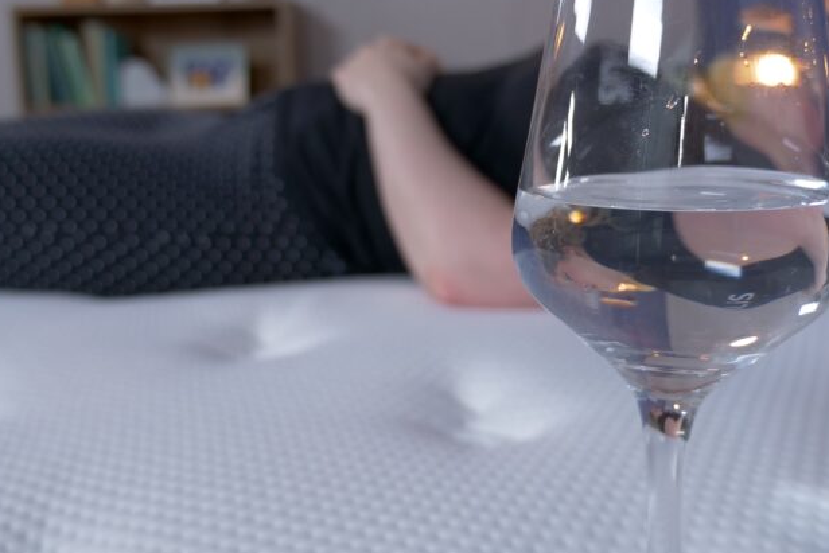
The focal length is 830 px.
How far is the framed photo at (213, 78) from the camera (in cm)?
281.1
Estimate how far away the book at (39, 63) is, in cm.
268.0
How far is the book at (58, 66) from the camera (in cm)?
270.3
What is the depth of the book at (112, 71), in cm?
270.5
